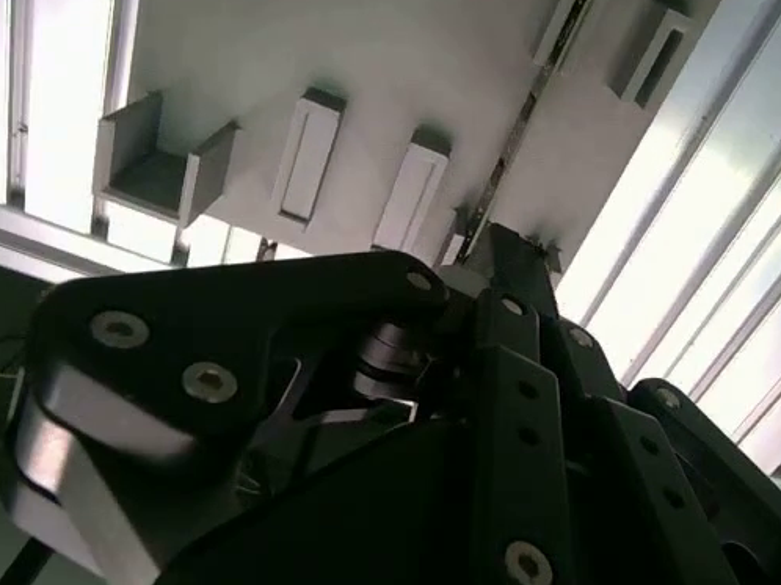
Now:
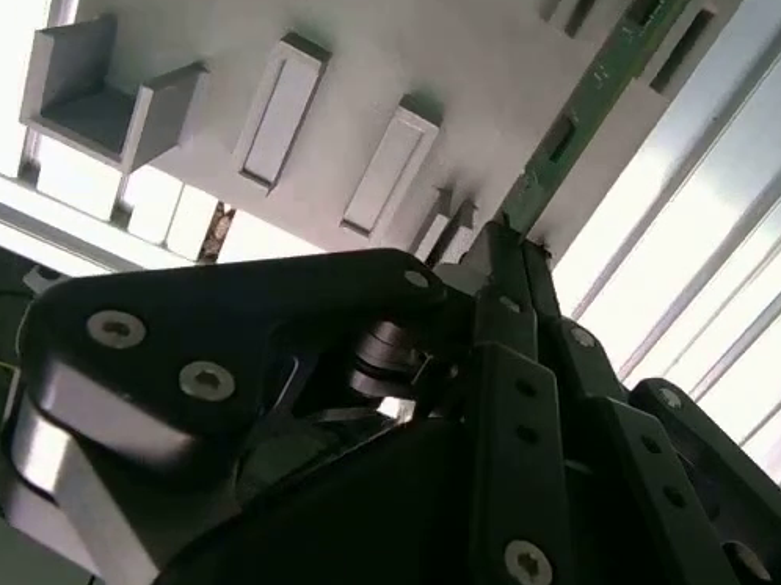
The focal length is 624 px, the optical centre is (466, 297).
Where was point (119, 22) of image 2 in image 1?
[164, 97]
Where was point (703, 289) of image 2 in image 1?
[710, 273]
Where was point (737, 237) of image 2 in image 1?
[735, 225]
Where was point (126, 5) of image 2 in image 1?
[169, 82]
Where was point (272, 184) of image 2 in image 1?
[307, 220]
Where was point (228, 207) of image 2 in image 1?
[270, 241]
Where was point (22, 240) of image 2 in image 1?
hidden
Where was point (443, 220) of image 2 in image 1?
[459, 238]
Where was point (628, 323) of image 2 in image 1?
[642, 311]
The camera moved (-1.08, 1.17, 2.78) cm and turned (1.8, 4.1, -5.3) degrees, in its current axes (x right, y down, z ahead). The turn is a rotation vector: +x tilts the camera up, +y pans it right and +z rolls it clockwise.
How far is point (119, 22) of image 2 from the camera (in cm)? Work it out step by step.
Match in image 1: (164, 97)
Lens distortion: small
Corrected for the turn = (164, 97) rotated by (-1.8, -4.1, 5.3) degrees = (130, 82)
Parallax in y = 82 - 22 = 60 px
Pixels from centre = 82 - 297 = -215 px
Depth = (focal length * move down - pixels from centre * move ahead) / parallax = (624 * 1.17 - (-215) * 2.78) / 60 = (730.08 - (-597.7)) / 60 = 1327.78 / 60 = 22.1 cm
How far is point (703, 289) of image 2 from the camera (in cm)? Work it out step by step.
Match in image 1: (710, 273)
Lens distortion: small
Corrected for the turn = (710, 273) rotated by (-1.8, -4.1, 5.3) degrees = (660, 313)
Parallax in x = 660 - 703 = -43 px
Pixels from centre = 660 - 466 = 194 px
Depth = (focal length * move right - pixels from centre * move ahead) / parallax = (624 * (-1.08) - 194 * 2.78) / (-43) = (-673.92 - 539.32) / (-43) = -1213.24 / (-43) = 28.2 cm
